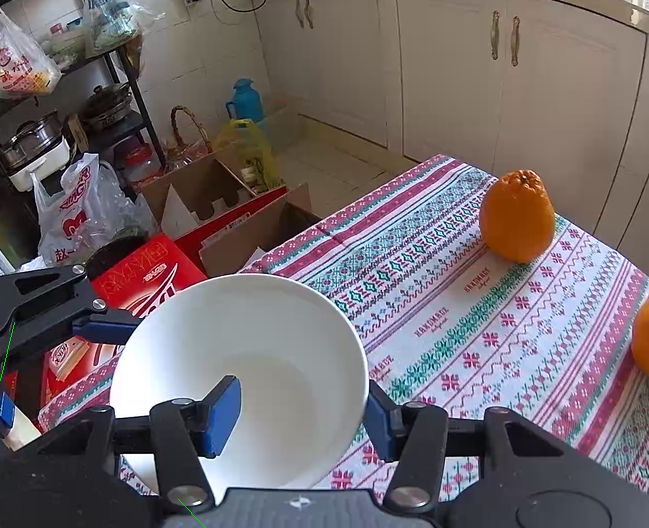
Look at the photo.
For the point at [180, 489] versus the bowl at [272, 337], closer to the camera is the point at [180, 489].
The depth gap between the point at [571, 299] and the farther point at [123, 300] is 25.3 cm.
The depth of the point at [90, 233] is 97.8 cm.
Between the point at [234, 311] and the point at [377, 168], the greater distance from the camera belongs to the point at [377, 168].
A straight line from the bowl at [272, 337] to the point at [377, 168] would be 144.2 cm long.
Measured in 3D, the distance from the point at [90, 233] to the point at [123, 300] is 56.3 cm.
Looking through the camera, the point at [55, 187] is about 104.2 cm away.
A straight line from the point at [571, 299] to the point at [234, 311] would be 32.6 cm long.
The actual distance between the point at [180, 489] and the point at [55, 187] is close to 136.8 cm.
